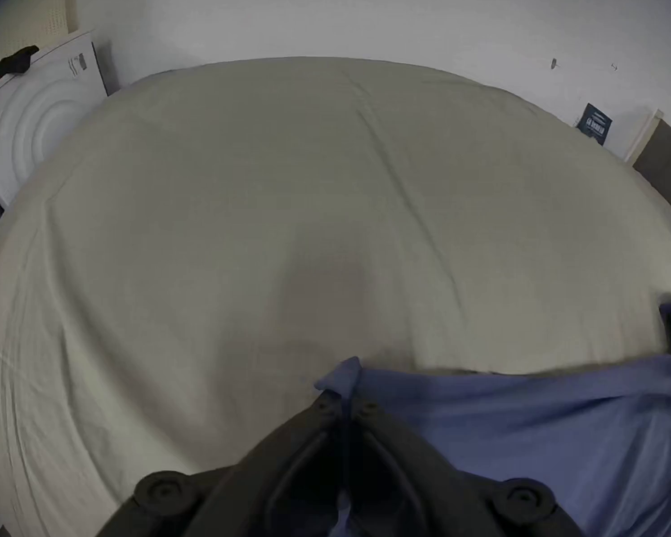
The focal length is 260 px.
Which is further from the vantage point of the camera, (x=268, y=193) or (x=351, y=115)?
(x=351, y=115)

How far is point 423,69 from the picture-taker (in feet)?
1.76

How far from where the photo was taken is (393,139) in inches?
9.03

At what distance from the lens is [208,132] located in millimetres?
237

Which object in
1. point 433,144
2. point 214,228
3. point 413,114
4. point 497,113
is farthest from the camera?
point 497,113

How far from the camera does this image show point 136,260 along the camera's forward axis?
0.14 metres

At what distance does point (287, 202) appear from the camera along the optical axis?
0.552 feet

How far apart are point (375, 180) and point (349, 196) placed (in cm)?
3.0

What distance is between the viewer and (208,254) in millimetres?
143

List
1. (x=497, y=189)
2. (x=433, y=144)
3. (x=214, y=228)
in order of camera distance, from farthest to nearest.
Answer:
1. (x=433, y=144)
2. (x=497, y=189)
3. (x=214, y=228)

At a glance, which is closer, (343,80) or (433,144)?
(433,144)

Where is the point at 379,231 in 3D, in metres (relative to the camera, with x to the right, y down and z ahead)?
(0.027, -0.023, 0.157)

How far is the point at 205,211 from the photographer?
16.3cm

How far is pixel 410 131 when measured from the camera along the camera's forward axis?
246 mm

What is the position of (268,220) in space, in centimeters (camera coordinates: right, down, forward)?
(-4.3, -3.1, 15.9)

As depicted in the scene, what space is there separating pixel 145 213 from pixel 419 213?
0.683 ft

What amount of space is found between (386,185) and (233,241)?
116 millimetres

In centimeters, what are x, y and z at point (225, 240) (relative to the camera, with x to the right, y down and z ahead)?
(-6.8, -1.8, 14.9)

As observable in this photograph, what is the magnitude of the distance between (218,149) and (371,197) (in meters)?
0.16

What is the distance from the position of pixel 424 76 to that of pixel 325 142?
465 mm

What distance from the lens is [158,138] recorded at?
0.791ft

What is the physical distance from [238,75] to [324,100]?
0.29 m

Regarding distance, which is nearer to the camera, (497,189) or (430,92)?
(497,189)
